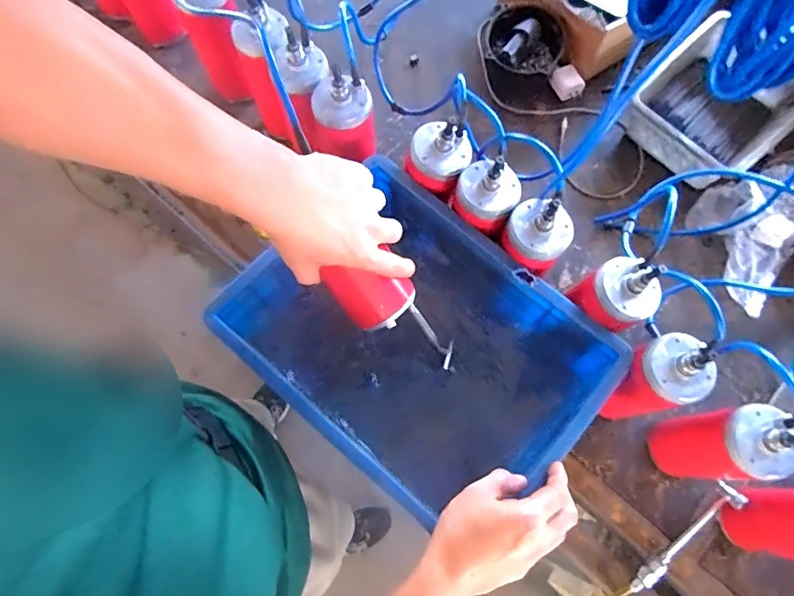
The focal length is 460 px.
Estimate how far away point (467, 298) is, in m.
0.509
